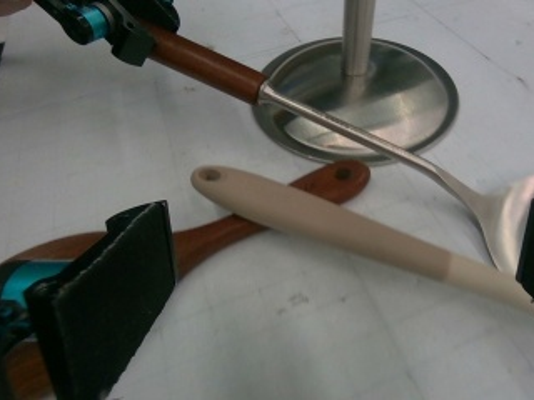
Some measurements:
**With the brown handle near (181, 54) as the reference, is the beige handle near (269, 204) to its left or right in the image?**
Right

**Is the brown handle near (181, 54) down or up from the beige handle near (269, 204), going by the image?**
Up

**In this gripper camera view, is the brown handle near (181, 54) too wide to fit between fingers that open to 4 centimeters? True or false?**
False

